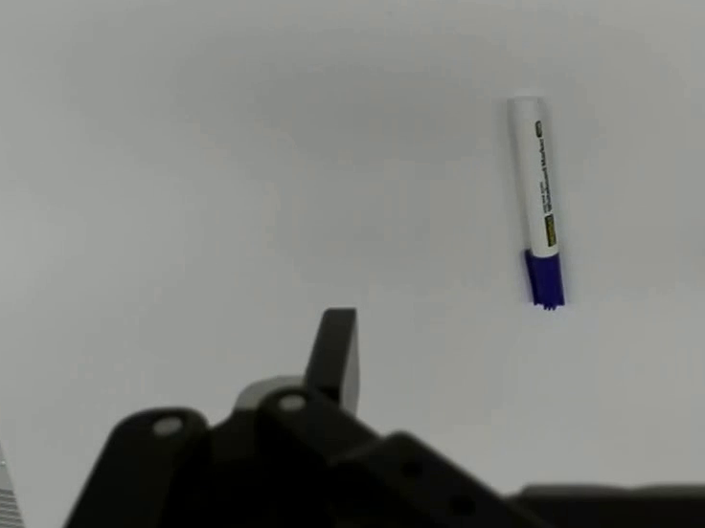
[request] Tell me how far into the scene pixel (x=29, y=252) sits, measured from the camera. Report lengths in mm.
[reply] That's 474 millimeters.
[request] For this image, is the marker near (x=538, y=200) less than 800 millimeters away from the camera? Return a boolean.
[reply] True
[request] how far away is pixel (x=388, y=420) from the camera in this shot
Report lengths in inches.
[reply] I'd say 19.5 inches.
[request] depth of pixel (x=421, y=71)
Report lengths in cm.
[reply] The camera is 38.7 centimeters from pixel (x=421, y=71).
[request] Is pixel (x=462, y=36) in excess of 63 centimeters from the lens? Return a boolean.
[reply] False
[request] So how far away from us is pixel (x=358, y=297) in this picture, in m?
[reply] It's roughly 0.456 meters from the lens.
